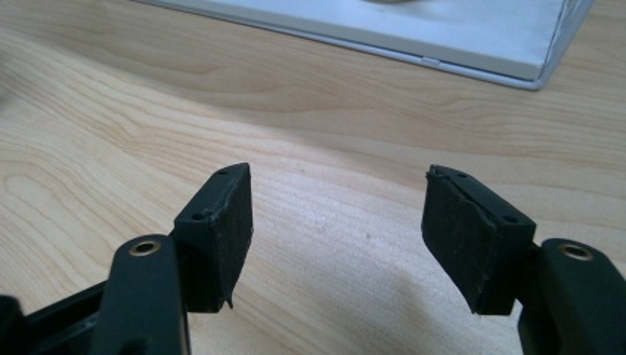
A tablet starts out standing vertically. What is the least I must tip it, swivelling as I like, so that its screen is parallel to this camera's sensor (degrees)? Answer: 54
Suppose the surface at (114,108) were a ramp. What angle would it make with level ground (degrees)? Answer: 0
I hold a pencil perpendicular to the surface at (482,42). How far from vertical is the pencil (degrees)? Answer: 0
